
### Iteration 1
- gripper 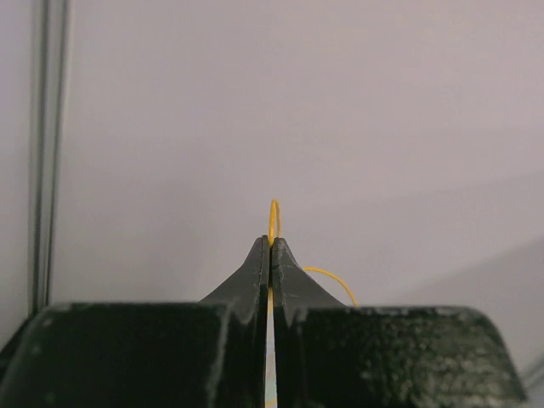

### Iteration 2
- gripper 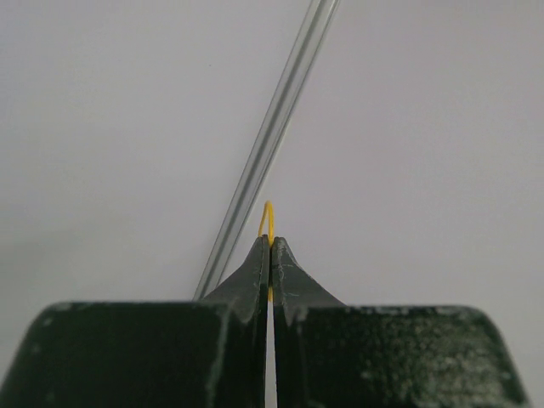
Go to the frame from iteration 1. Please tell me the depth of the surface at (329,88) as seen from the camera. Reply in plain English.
Its depth is about 50cm.
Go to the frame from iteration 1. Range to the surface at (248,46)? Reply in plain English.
Maybe 46cm.
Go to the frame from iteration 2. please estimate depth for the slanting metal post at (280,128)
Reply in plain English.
It's about 51cm away.
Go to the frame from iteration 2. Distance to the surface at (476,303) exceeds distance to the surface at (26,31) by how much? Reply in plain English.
About 13cm further away.
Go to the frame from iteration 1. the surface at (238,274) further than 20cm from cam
nope
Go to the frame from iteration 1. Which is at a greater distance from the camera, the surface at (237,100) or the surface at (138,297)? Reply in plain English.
The surface at (138,297) is further.
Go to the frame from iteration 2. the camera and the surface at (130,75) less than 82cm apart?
yep
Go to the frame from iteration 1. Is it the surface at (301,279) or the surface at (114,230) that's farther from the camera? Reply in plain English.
Probably the surface at (114,230).
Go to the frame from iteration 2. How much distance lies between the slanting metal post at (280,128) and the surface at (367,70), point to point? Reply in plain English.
About 15cm, straight-line.
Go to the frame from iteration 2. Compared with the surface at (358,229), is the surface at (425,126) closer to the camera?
yep
